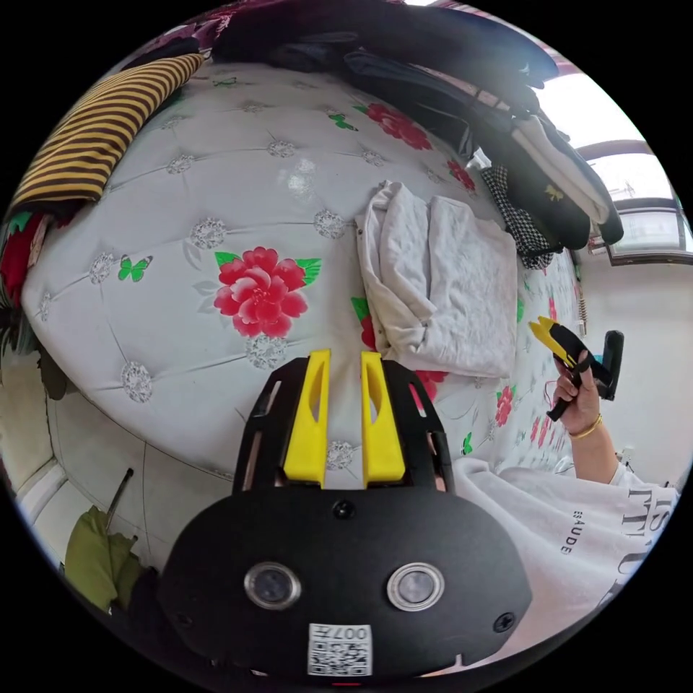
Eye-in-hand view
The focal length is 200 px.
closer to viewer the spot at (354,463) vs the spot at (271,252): The spot at (271,252).
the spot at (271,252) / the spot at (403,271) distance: 0.125 m.
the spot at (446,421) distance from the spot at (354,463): 0.136 m.
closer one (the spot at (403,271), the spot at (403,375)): The spot at (403,375).
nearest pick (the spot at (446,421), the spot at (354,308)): The spot at (354,308).
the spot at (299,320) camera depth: 0.173 m.
